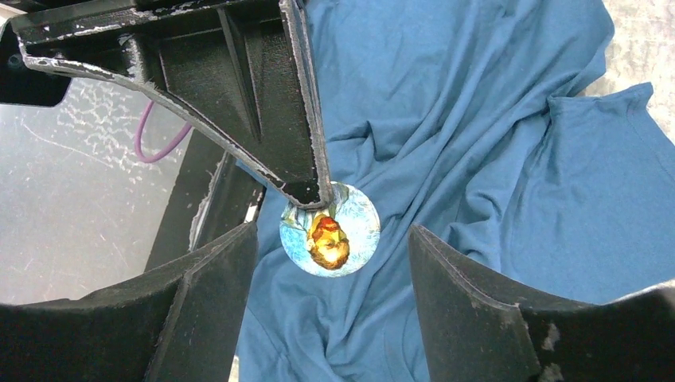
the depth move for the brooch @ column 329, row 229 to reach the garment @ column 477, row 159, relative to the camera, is farther
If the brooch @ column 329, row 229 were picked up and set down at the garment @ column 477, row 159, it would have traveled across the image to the right.
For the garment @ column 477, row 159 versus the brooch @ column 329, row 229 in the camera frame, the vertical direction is up.
